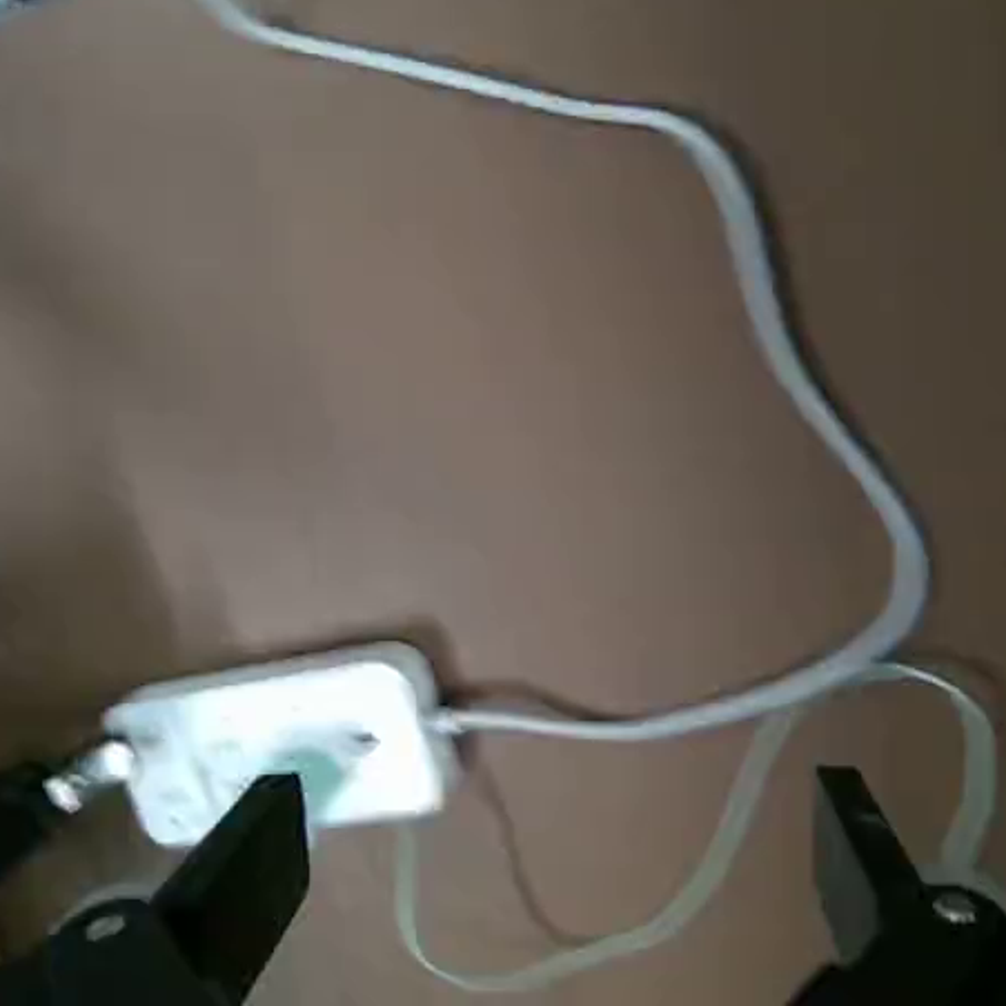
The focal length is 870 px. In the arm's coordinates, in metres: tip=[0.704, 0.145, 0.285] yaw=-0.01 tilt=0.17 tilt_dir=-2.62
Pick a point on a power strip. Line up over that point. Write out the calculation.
Power strip: at (348, 715)
Spot straight below the gripper: (681, 474)
Offset right in the picture ≈ -0.170 m
Offset up in the picture ≈ -0.125 m
Picture right, in the arm's axes = (cos(yaw), sin(yaw)) = (cos(-0.01), sin(-0.01)) = (1.000, -0.010)
Picture up, in the arm's axes = (-sin(yaw), cos(yaw)) = (0.010, 1.000)
Move = offset right × picture right + offset up × picture up = -0.170 × (1.000, -0.010) + (-0.125) × (0.010, 1.000) = (-0.171, -0.123) m
New position = tip + move = (0.704, 0.145) + (-0.171, -0.123) = (0.533, 0.022) m
Distance to move = √((-0.171)² + (-0.123)²) = 0.211 m
Lined up before the move (within 0.02 m)? 0.211 ≥ 0.02, so no
